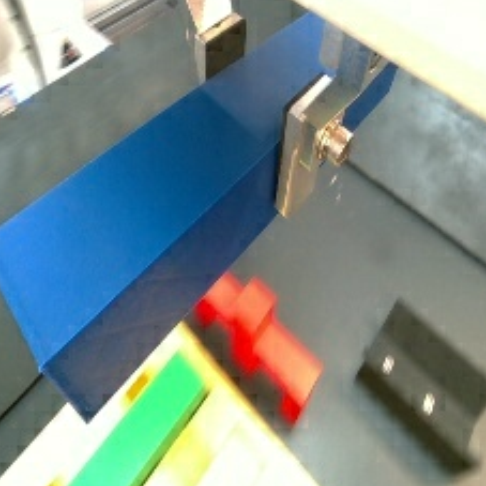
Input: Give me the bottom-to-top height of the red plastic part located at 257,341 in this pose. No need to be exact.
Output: 0.10 meters
